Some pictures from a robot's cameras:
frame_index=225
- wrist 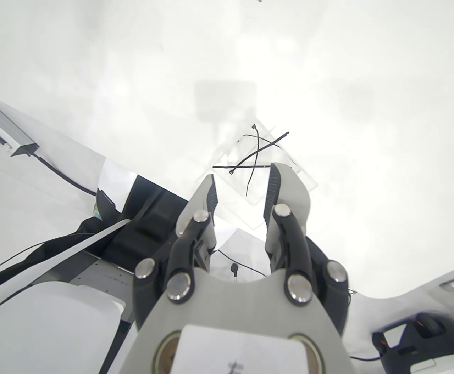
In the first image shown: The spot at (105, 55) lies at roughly 164 millimetres from the camera.
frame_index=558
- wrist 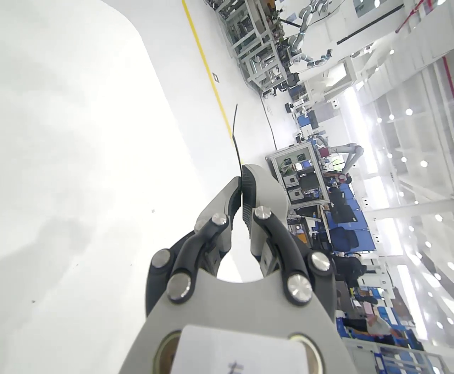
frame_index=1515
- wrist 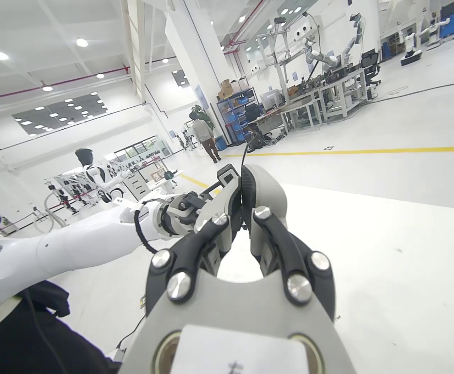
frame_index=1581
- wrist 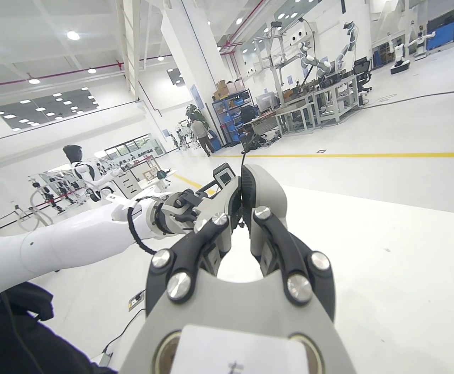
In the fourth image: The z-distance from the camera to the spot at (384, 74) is 5320 millimetres.
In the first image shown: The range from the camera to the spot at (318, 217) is 227 millimetres.
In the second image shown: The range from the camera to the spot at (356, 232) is 3321 millimetres.
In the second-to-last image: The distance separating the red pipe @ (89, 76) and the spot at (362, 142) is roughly 8570 millimetres.
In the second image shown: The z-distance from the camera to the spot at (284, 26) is 3472 millimetres.
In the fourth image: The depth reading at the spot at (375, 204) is 487 millimetres.
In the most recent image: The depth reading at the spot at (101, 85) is 6084 millimetres.
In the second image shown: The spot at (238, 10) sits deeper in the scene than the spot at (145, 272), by 2801 millimetres.
